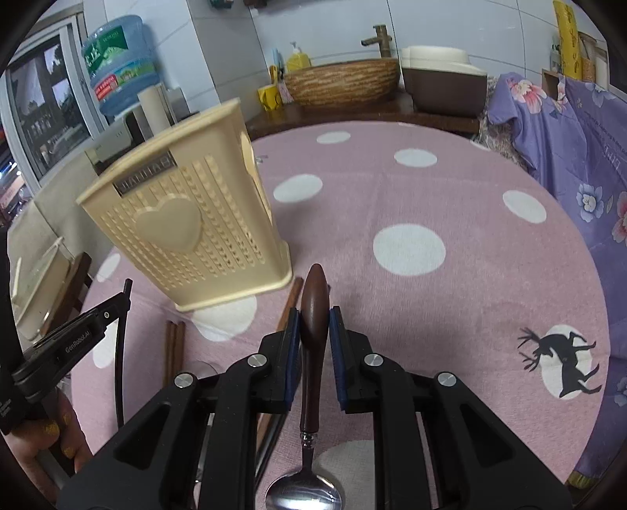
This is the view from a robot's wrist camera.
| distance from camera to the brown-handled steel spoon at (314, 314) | 118 millimetres. |
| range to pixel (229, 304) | 217 millimetres. |
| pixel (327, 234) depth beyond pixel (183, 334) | 54 millimetres. |
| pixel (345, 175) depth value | 334 millimetres. |
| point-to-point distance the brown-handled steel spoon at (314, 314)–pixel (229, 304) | 129 millimetres. |
